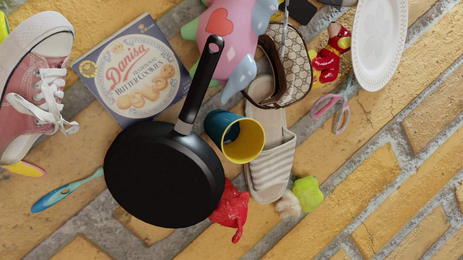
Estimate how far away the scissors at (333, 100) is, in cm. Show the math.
Edge pixels: (351, 68), (317, 118)
True span parallel to the image plane ≈ 13.1 cm
Apparent span = √((351 − 317)² + (118 − 68)²) = 60 px
Focal length ≈ 330 px
Depth = focal length × true span ÷ apparent span = 330 × 13.1 ÷ 60 = 72.0 cm
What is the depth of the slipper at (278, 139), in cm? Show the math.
Edge pixels: (271, 75), (269, 203)
True span parallel to the image plane ≈ 25.8 cm
Apparent span = √((271 − 269)² + (203 − 75)²) = 128 px
Depth = focal length × true span ÷ apparent span = 330 × 25.8 ÷ 128 = 66.5 cm
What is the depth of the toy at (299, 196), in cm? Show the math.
Edge pixels: (275, 209), (321, 192)
True span parallel to the image plane ≈ 11.2 cm
Apparent span = √((321 − 275)² + (209 − 192)²) = 49 px
Depth = focal length × true span ÷ apparent span = 330 × 11.2 ÷ 49 = 75.4 cm
